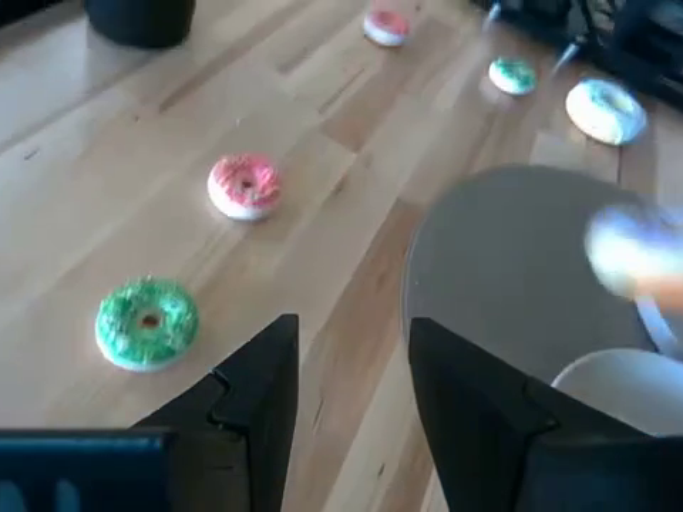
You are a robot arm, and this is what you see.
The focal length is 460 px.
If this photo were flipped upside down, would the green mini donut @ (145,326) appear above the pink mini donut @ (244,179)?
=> Yes
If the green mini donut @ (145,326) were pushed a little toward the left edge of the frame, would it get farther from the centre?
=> Yes
